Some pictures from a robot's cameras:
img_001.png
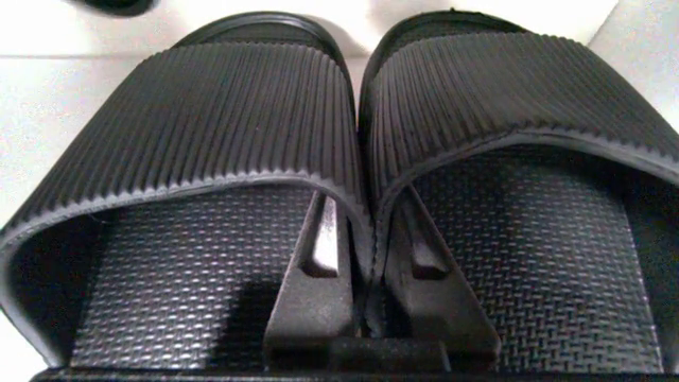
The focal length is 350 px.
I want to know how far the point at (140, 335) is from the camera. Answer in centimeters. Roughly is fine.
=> Maybe 12 centimeters.
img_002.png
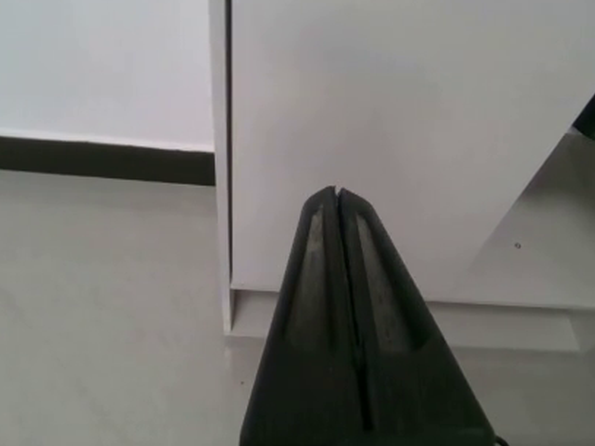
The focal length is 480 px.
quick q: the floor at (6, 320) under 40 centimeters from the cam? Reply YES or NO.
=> NO
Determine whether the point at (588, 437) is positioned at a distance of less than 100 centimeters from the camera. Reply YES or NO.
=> YES
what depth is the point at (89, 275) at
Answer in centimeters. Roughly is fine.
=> That's 57 centimeters.
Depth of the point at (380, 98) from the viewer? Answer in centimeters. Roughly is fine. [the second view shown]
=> Its depth is about 29 centimeters.
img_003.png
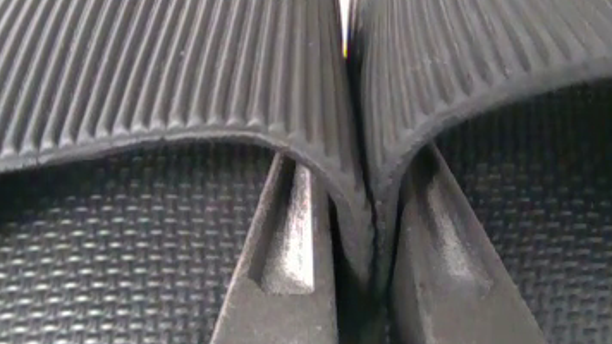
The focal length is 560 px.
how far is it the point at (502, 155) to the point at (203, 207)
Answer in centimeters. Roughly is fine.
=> Looks like 6 centimeters.
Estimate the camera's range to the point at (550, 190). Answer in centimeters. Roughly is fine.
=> It's 12 centimeters away.
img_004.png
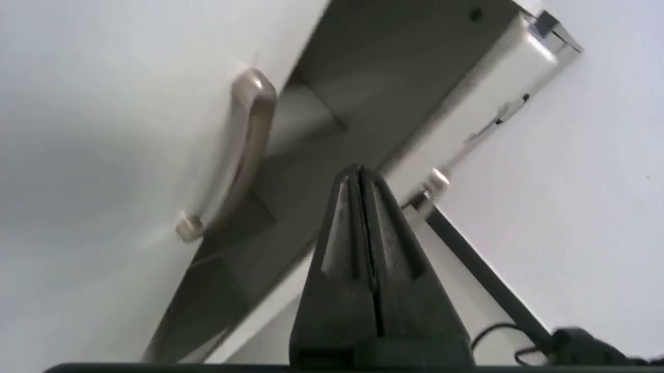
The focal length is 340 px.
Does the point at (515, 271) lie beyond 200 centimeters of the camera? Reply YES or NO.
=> NO
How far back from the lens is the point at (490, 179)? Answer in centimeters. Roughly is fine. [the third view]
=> The camera is 12 centimeters from the point at (490, 179).
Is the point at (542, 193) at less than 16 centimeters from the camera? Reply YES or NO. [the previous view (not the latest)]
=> YES
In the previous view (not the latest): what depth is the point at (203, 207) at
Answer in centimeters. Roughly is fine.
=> Close to 11 centimeters.
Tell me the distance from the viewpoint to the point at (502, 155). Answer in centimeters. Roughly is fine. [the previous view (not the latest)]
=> That's 12 centimeters.
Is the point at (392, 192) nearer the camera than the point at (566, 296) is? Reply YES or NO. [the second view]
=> YES
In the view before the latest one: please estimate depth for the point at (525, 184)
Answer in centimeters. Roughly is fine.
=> Around 12 centimeters.
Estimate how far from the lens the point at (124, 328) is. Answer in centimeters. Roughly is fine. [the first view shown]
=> About 12 centimeters.
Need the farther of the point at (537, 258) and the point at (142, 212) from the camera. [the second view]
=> Farther: the point at (142, 212)
